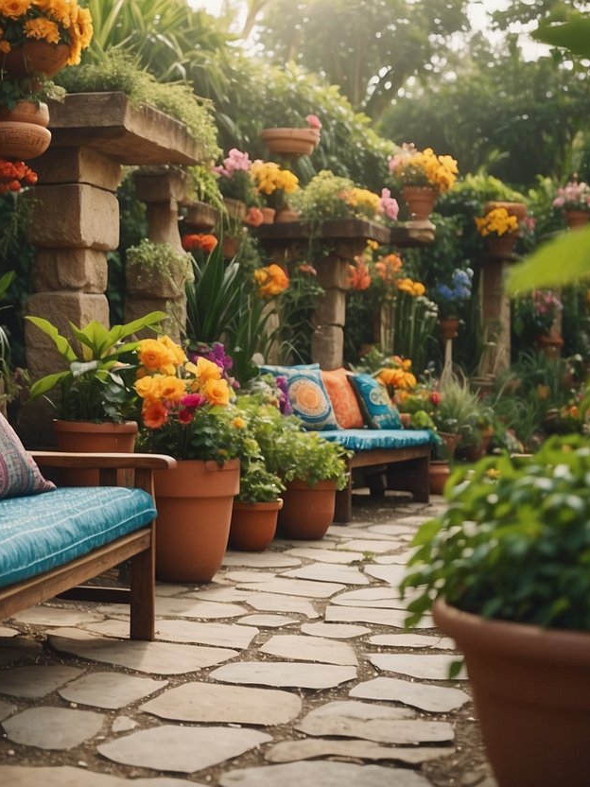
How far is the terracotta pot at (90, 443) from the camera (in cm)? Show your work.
Opposite edges: (55, 442), (135, 442)
True span ≈ 33.7 cm
Apparent span = 135 - 55 = 80 px
Focal length ≈ 1090 px
Depth = focal length × true span / apparent span = 1090 × 33.7 / 80 = 459.2 cm
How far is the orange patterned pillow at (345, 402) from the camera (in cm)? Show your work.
Opposite edges: (333, 369), (353, 428)
True span ≈ 39.5 cm
Apparent span = √((353 - 333)² + (428 - 369)²) = 62 px
Depth = focal length × true span / apparent span = 1090 × 39.5 / 62 = 694.4 cm
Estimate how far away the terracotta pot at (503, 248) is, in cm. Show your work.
Opposite edges: (483, 238), (519, 238)
True span ≈ 33.0 cm
Apparent span = 519 - 483 = 36 px
Depth = focal length × true span / apparent span = 1090 × 33.0 / 36 = 999.2 cm
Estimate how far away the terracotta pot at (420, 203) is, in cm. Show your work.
Opposite edges: (401, 194), (439, 194)
True span ≈ 29.2 cm
Apparent span = 439 - 401 = 38 px
Depth = focal length × true span / apparent span = 1090 × 29.2 / 38 = 837.6 cm
